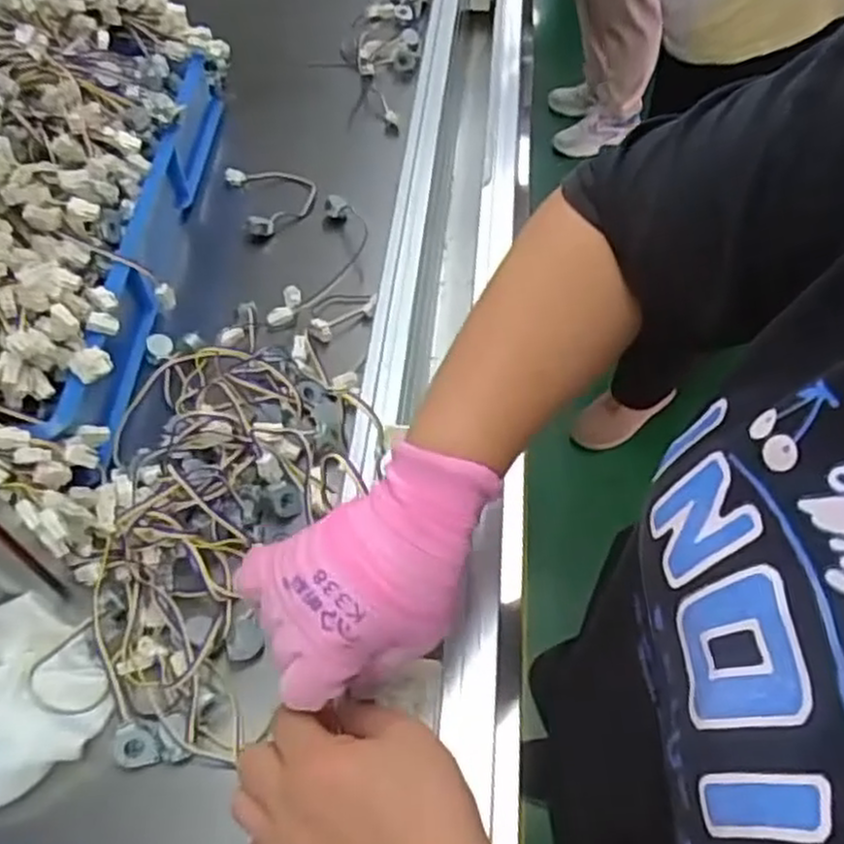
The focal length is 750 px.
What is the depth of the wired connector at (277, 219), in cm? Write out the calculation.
Edge pixels: (228, 185), (316, 185)
Real size ≈ 10.2 cm
Apparent size = 316 - 228 = 88 px
Depth = focal length * real size / apparent size = 750 * 10.2 / 88 = 86.9 cm
